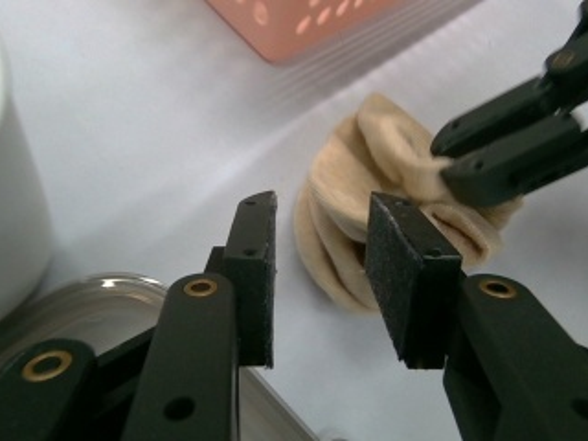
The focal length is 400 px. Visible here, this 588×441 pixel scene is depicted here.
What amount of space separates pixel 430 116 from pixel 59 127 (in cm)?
18.1

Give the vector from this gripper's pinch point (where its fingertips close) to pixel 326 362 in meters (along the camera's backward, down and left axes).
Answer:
(-0.034, 0.050, -0.005)

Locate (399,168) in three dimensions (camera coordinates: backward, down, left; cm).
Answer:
(-12.6, -1.6, -3.3)

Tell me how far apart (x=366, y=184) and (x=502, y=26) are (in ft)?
0.763

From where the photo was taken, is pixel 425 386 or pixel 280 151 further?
pixel 280 151

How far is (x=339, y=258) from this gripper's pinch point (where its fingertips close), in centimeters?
3.6

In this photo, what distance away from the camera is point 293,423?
0.431 ft

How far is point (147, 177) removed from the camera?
153mm

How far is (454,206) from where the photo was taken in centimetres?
13.8

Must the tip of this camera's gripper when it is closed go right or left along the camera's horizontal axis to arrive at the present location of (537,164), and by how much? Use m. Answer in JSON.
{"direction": "right", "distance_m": 0.068}

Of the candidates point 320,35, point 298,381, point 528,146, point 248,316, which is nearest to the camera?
point 248,316

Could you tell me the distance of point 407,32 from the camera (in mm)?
247

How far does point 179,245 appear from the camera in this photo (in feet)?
0.479

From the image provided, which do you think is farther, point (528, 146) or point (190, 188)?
point (190, 188)

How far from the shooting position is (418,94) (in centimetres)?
22.5

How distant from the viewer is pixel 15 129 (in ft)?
0.259

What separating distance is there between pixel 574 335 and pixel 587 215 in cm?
7.7

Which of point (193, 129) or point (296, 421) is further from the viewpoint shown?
point (193, 129)

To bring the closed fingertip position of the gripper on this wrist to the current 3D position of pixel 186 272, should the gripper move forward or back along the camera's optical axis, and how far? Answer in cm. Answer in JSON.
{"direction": "forward", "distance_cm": 3.1}

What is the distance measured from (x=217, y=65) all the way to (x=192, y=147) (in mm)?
49

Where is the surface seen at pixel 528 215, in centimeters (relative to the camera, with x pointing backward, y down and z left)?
(-21.4, -0.2, -12.4)

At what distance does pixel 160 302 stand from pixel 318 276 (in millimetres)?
58

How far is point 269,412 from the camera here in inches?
5.13

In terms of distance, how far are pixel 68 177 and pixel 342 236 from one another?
102 millimetres

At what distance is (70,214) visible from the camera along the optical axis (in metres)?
0.138

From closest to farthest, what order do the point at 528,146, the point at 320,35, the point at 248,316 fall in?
the point at 248,316 → the point at 528,146 → the point at 320,35

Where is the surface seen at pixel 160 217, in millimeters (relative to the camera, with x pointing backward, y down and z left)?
(-148, -1, 50)
